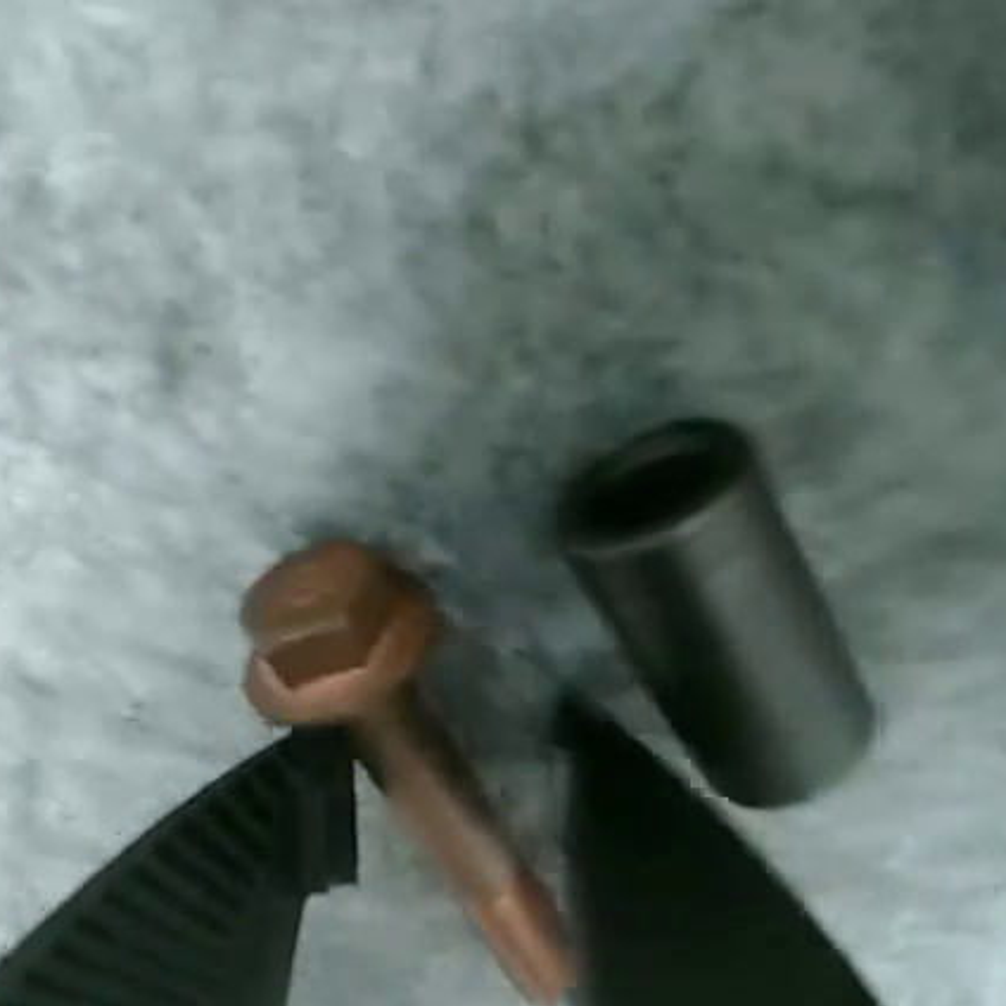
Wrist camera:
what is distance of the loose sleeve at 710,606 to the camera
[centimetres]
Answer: 9.0 centimetres.
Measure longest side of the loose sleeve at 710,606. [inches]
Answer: 1.4 inches.
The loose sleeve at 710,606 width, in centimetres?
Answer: 1.7 centimetres.
